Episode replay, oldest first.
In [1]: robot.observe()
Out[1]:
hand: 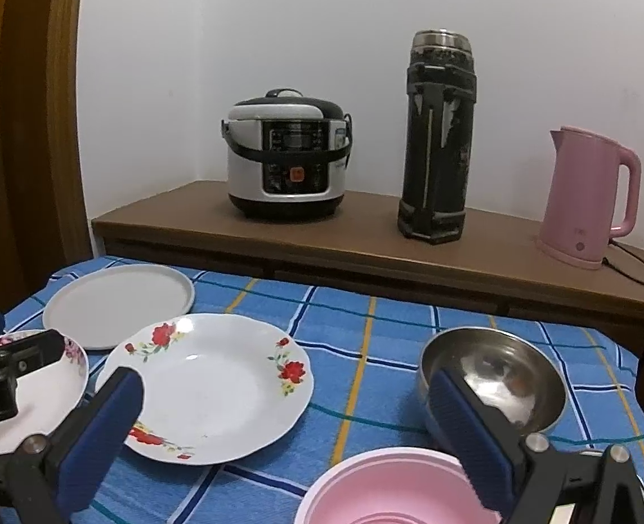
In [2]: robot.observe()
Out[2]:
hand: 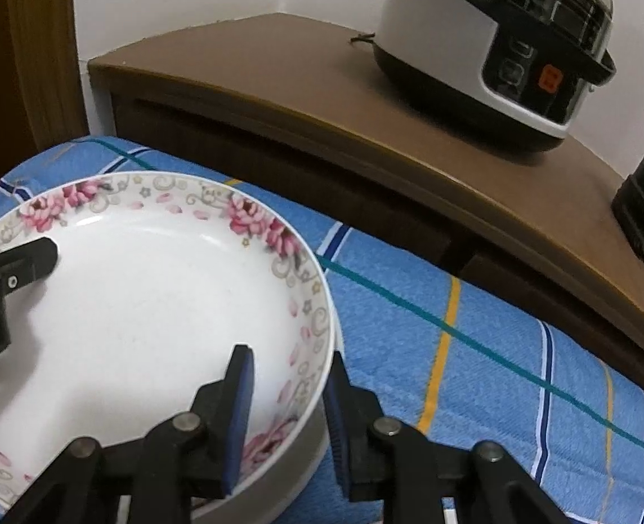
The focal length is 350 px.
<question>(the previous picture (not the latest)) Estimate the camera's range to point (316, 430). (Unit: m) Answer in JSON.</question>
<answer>{"value_m": 0.242}</answer>
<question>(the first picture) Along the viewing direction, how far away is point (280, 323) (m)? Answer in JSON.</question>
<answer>{"value_m": 0.368}</answer>
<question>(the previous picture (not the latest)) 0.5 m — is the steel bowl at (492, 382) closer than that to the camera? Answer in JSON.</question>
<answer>{"value": true}</answer>
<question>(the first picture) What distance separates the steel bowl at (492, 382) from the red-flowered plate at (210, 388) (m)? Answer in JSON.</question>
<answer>{"value_m": 0.240}</answer>
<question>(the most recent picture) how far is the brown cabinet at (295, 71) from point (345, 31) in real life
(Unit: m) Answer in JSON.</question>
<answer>{"value_m": 0.244}</answer>
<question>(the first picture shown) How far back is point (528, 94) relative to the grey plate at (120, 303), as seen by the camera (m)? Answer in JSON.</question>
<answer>{"value_m": 0.261}</answer>
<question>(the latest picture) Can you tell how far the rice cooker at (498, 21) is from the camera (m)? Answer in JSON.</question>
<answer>{"value_m": 0.167}</answer>
